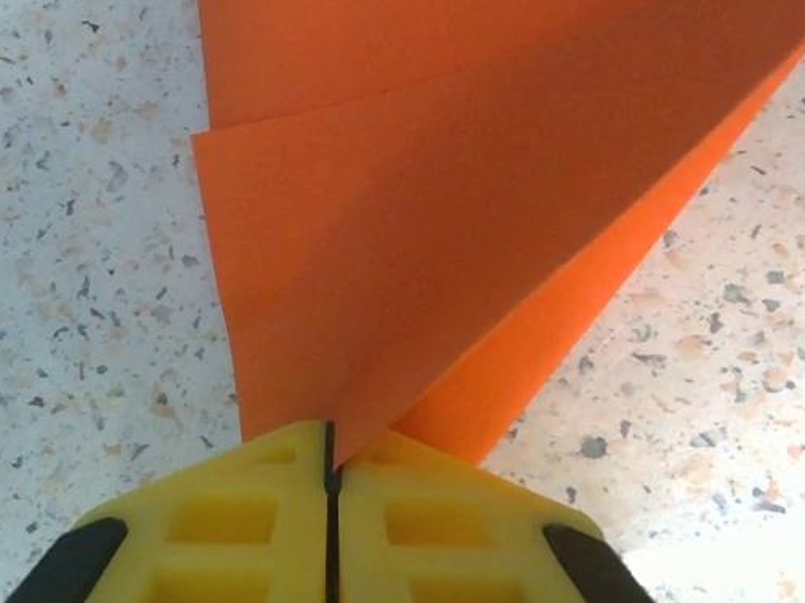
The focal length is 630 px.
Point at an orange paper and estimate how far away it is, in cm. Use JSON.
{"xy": [488, 53], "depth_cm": 9.9}
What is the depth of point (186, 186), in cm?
10.5
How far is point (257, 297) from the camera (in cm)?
10.2
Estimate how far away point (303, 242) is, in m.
0.101
